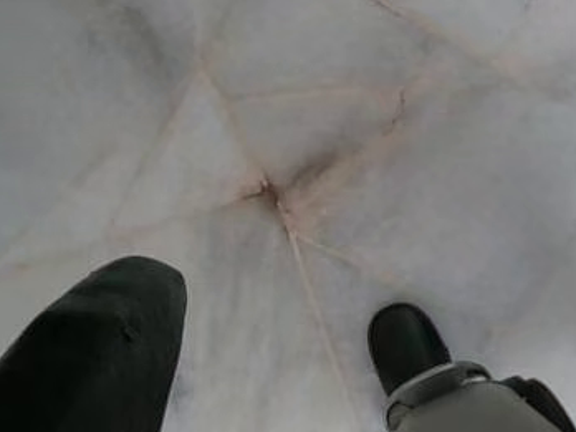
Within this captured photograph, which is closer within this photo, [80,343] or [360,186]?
[80,343]

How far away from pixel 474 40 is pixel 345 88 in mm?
131

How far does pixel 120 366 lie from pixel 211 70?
23.45 inches

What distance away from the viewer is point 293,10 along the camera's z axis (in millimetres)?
642

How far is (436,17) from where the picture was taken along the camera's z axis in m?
0.626

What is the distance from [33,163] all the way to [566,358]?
0.542 metres

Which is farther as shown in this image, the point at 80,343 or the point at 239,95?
the point at 239,95

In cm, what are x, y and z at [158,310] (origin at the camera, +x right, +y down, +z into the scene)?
(-1.7, 1.3, 9.0)

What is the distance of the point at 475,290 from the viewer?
613 mm

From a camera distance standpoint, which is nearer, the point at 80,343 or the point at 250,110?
the point at 80,343

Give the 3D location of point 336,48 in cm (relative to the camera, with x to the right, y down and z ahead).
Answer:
(4.8, -15.8, 63.5)

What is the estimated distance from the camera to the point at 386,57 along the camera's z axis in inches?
24.80

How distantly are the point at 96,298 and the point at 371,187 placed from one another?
555mm

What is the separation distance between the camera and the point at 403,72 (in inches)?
24.71

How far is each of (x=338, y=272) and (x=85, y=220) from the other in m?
0.247

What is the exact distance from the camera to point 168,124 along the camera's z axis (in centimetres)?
65.1

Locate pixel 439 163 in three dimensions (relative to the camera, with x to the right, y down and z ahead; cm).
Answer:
(14.4, -5.0, 62.0)

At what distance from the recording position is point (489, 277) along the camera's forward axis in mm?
612

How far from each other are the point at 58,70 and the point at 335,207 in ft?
0.969

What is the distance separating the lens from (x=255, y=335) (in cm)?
63.4

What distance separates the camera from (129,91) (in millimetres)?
657
